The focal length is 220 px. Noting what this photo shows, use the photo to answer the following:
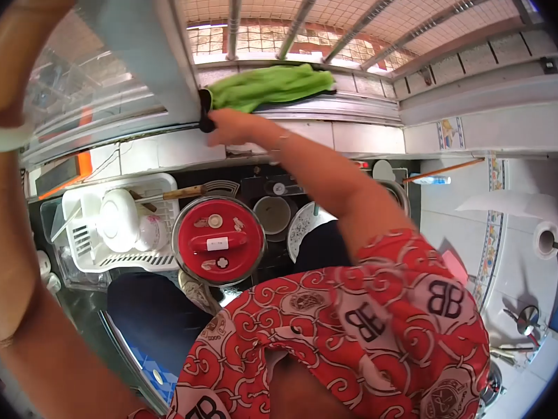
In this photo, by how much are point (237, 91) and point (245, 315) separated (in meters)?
0.405

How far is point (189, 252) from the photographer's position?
0.384m

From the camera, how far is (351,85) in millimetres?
471

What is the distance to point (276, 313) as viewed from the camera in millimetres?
278

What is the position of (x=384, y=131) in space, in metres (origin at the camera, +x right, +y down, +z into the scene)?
(0.287, -0.206, 0.500)

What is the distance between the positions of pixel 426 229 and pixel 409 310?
933 mm

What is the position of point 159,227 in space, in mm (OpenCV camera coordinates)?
(-353, 55, 565)

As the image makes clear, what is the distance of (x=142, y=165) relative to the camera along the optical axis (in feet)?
1.225

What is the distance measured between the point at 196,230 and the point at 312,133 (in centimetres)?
31.9

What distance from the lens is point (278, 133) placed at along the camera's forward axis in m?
0.302

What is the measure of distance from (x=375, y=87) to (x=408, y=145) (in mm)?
188

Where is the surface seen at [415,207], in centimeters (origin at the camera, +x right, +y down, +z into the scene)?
(64.1, -0.4, 86.1)

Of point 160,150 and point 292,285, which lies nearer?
point 292,285

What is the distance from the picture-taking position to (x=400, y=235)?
208mm

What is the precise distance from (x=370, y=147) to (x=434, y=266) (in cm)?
39.9

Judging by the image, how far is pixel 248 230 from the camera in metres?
0.410

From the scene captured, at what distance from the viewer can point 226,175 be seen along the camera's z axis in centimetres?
142.1

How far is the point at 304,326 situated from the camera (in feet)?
0.727

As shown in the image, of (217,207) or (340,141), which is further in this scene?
(340,141)

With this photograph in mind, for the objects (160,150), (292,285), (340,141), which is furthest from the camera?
(340,141)

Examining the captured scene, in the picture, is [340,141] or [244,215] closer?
[244,215]

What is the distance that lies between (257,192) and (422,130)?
540 millimetres

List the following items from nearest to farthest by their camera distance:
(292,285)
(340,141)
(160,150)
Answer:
1. (292,285)
2. (160,150)
3. (340,141)
